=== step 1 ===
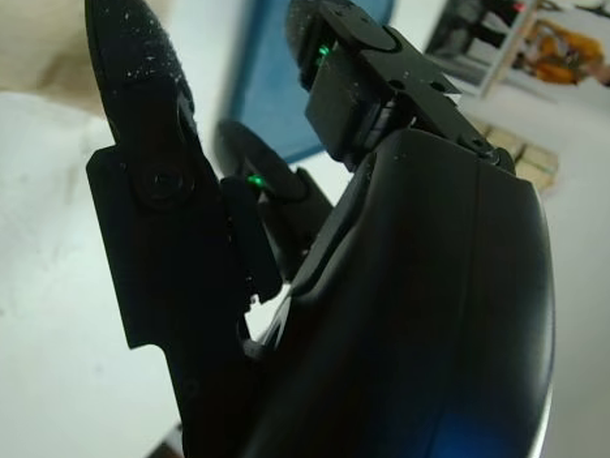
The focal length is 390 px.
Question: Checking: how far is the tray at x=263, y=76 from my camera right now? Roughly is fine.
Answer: roughly 1 foot

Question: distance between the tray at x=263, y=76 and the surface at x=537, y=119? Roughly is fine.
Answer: roughly 12 feet

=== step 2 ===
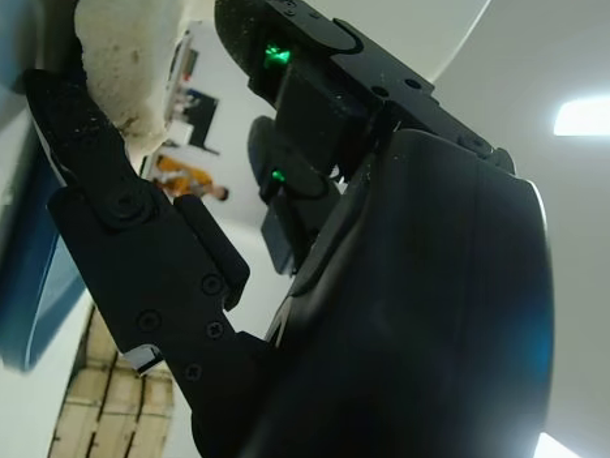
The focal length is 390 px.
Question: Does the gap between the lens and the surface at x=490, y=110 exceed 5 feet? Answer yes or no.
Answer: yes

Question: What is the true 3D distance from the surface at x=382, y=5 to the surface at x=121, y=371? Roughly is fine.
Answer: roughly 11 feet

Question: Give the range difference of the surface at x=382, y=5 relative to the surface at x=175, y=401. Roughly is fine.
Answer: roughly -10 feet

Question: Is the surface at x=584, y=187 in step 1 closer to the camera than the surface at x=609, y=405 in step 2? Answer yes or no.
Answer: no

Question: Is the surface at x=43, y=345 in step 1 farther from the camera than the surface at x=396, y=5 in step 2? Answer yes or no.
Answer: yes

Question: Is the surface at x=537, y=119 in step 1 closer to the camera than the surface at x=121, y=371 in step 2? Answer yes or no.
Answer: no

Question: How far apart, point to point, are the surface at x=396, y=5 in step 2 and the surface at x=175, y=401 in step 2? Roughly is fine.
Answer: roughly 11 feet

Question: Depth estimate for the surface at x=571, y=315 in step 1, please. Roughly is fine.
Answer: roughly 11 feet

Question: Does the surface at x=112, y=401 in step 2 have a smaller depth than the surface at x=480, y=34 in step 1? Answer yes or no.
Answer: yes

